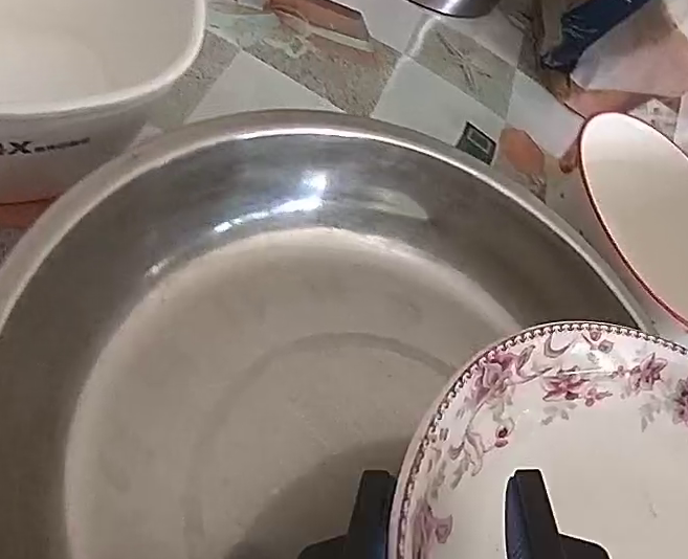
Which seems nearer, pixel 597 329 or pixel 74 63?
pixel 597 329

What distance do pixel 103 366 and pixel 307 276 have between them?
69mm

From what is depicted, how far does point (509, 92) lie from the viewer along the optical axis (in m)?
0.348

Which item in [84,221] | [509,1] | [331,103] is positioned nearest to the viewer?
[84,221]

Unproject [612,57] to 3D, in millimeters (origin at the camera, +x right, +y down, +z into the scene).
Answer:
(143, -126, 319)

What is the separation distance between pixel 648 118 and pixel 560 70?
6.4 centimetres

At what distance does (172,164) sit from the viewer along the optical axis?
16.1 centimetres

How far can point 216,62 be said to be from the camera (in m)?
0.263

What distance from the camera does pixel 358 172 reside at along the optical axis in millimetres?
199

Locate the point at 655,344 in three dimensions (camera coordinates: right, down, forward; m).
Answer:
(0.091, 0.019, 0.174)

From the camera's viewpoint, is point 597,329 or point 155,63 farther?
point 155,63

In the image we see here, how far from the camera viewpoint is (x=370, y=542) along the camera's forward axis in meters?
0.096

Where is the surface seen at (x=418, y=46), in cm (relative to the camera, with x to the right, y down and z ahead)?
(3.7, -12.6, 33.0)

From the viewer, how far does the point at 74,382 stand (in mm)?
146

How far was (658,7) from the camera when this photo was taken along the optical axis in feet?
0.973

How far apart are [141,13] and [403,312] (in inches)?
5.56

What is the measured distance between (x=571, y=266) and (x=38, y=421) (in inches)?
6.87

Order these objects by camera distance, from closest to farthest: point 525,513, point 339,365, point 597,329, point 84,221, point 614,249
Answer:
point 525,513 → point 84,221 → point 597,329 → point 339,365 → point 614,249

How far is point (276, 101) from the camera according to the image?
268mm

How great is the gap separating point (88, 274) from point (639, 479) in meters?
0.161

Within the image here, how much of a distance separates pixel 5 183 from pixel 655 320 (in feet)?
0.766

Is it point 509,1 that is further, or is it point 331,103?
point 509,1

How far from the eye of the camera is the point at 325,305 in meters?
0.195
